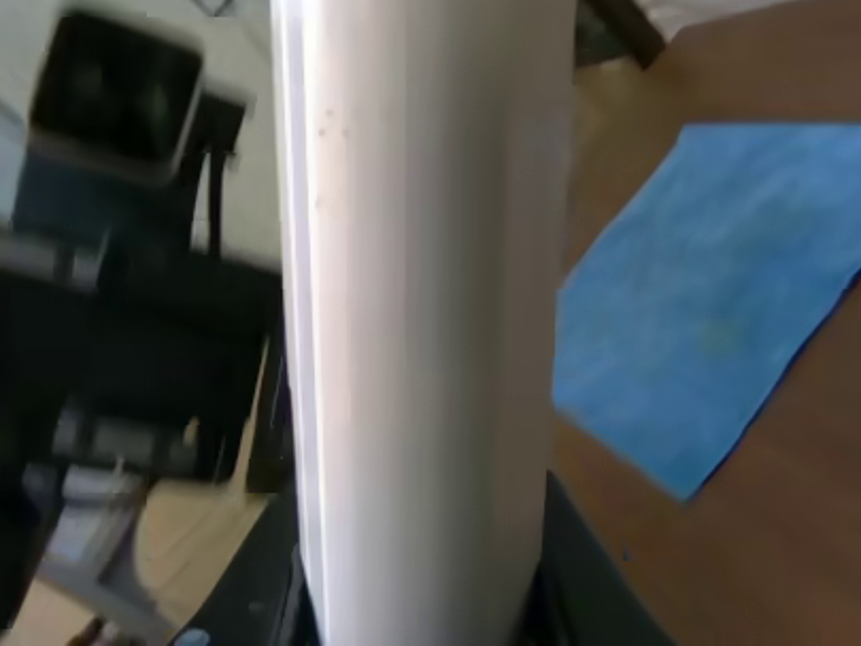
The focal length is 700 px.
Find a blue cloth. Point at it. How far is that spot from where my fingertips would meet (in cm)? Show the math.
Where the fingertips would meet: pixel (416, 482), depth: about 9.9 cm
Blue cloth: pixel (708, 281), depth: about 54.0 cm
Ahead = object depth - fingertip depth = 54.0 - 9.9 = 44.1 cm
Right of the fingertips: about 22.8 cm
Down from the fingertips: about -2.0 cm
Total distance = sqrt(ahead^2 + right^2 + down^2) = sqrt(44.1^2 + 22.8^2 + (-2.0)^2) = 49.7 cm
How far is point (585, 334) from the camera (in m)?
0.63
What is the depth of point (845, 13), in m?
0.63
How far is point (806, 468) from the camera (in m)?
0.38
